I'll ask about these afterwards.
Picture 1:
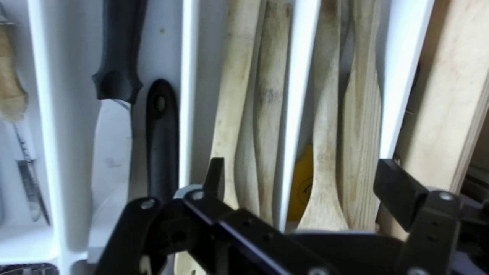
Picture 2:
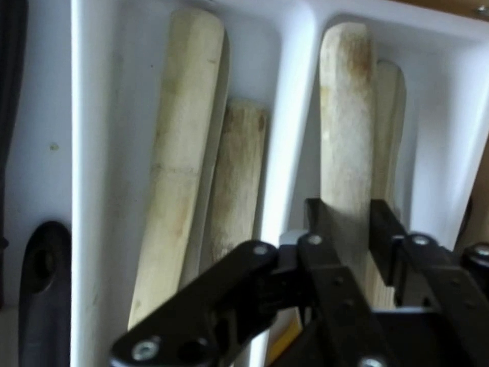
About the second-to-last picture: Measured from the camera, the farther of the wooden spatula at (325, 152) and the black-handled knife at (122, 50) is the wooden spatula.
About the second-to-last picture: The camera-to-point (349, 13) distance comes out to 24.3 cm.
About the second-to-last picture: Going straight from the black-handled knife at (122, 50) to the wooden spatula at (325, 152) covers 18.2 cm.
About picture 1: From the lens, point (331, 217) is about 25.7 cm away.
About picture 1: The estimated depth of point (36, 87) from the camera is 21.8 cm.
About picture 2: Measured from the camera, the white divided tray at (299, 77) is 17.2 cm away.
